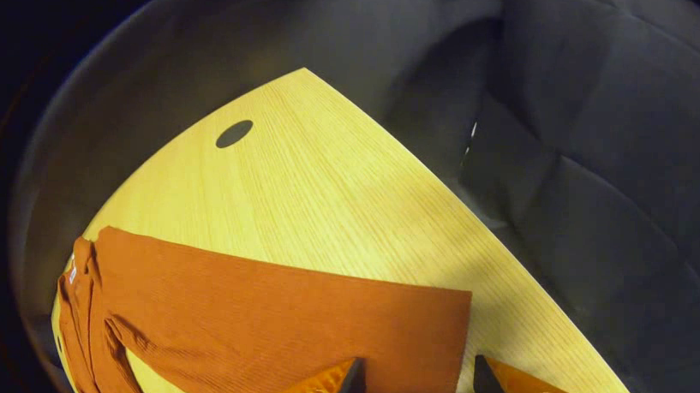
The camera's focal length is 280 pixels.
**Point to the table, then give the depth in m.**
column 315, row 181, 0.197 m

